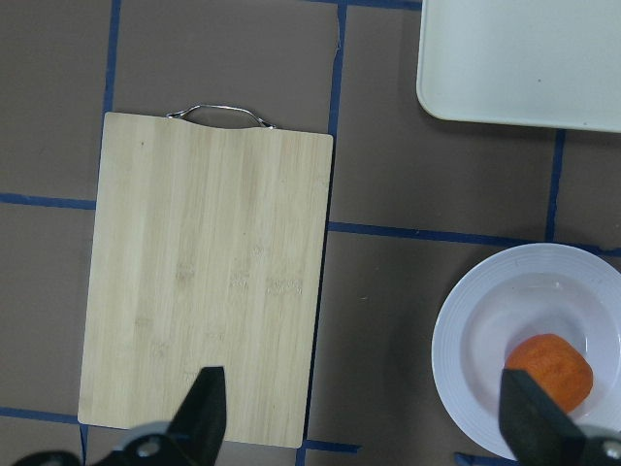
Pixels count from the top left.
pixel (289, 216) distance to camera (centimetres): 47.1
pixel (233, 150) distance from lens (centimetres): 47.1
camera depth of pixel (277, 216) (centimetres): 47.1
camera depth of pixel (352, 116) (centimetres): 47.7
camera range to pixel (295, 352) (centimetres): 47.7
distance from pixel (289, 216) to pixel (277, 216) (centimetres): 1.3
